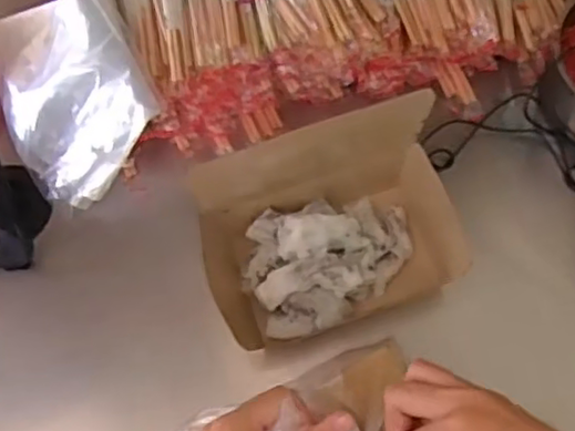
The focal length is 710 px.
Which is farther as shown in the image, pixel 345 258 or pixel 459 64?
pixel 459 64

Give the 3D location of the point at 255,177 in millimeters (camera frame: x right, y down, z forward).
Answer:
(-26, -31, 584)

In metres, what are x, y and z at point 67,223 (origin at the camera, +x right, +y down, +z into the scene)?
(-0.195, 0.007, 0.643)

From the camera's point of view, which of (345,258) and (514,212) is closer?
(345,258)

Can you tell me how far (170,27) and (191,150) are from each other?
11.1 centimetres

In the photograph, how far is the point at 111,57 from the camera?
604mm

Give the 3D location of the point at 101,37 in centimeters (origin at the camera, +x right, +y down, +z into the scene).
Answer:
(-15.7, -15.1, 61.2)

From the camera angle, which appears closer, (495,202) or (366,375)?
(366,375)

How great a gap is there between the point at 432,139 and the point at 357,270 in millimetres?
150

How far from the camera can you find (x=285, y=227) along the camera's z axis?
1.905ft

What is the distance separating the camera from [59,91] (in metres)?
0.619

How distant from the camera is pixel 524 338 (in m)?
0.615

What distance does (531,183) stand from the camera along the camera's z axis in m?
0.646

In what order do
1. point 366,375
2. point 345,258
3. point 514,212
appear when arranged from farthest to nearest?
1. point 514,212
2. point 345,258
3. point 366,375

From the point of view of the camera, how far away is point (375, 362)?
484mm

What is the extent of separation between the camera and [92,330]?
1.993 feet

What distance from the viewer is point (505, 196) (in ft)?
2.103

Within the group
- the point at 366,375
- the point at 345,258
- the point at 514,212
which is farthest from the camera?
the point at 514,212

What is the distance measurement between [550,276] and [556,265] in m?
0.012

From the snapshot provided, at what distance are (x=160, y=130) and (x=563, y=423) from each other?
0.438 meters

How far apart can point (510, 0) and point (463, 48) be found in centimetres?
8.2

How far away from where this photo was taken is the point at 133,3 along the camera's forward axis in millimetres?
642

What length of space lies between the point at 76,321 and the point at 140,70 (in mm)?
219
